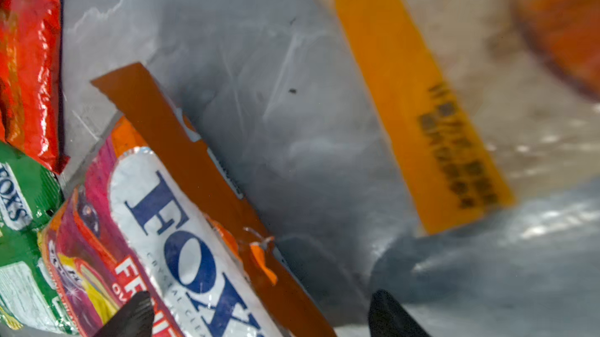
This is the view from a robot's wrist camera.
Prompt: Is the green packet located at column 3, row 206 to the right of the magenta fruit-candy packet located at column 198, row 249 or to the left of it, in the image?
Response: left

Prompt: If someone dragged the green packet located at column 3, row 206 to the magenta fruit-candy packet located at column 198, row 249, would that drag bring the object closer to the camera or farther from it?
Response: closer

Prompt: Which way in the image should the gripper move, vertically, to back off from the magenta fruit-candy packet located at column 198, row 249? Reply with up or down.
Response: down

